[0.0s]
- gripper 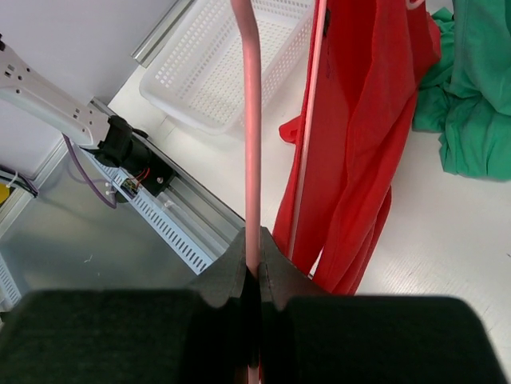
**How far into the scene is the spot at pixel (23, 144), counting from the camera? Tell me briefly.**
Around 78.7 centimeters.

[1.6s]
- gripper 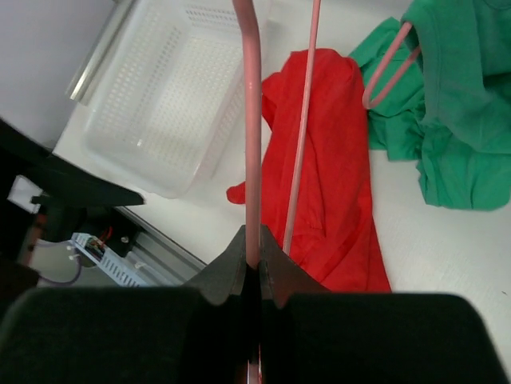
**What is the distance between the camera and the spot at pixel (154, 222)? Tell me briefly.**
It's 59.1 centimeters away.

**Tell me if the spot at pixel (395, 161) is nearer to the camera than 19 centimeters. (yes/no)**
No.

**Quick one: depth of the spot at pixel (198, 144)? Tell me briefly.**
57.6 centimeters.

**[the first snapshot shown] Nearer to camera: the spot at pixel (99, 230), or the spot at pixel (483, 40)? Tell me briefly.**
It looks like the spot at pixel (483, 40) is nearer.

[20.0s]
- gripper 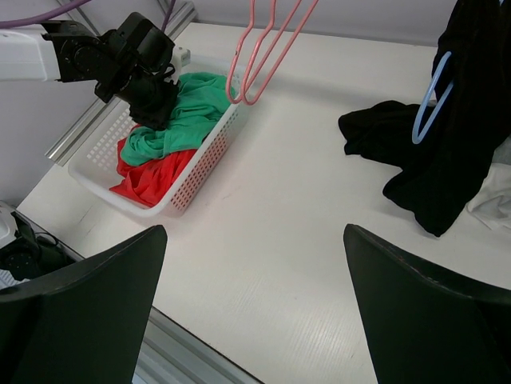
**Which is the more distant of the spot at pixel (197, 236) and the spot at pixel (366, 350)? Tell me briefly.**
I'd go with the spot at pixel (197, 236).

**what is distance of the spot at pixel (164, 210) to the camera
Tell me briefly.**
It's roughly 50.7 centimeters from the lens.

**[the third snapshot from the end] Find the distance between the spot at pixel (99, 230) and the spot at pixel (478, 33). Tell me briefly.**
approx 72.5 centimeters

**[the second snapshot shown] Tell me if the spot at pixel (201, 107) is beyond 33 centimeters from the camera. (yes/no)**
Yes.

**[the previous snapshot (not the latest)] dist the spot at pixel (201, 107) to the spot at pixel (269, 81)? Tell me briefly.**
That's roughly 14.4 centimeters.

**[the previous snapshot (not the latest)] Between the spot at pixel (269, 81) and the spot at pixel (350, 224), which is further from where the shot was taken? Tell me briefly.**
The farther one is the spot at pixel (269, 81).

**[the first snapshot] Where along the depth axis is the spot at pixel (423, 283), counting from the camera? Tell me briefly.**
The depth is 43.0 centimeters.

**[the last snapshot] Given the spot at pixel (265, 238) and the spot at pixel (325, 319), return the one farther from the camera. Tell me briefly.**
The spot at pixel (265, 238) is the farther one.

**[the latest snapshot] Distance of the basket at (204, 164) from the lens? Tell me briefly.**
Roughly 56.8 centimeters from the viewpoint.

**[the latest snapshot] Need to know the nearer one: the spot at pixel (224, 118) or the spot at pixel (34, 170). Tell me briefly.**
Looks like the spot at pixel (224, 118).

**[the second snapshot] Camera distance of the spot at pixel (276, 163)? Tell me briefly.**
48.0 centimeters.

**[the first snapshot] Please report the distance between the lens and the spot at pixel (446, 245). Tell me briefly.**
The spot at pixel (446, 245) sits about 43.4 centimeters away.

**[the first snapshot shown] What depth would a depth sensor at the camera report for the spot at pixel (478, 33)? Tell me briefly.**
Approximately 28.4 centimeters.

